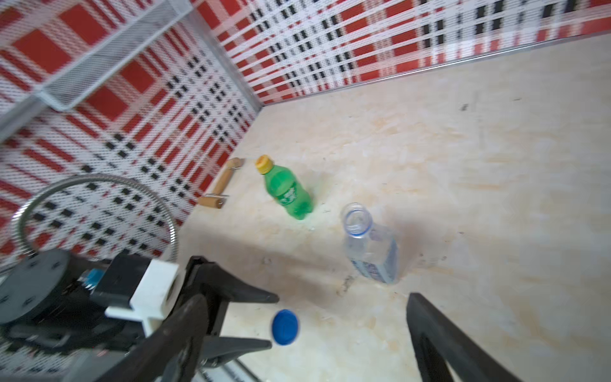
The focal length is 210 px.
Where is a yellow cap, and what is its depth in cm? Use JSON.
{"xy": [264, 163], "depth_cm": 37.6}
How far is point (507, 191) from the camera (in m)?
0.319
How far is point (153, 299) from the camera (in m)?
0.154
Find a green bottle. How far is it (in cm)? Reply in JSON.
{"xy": [283, 186], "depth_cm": 40.2}
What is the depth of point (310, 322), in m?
0.346
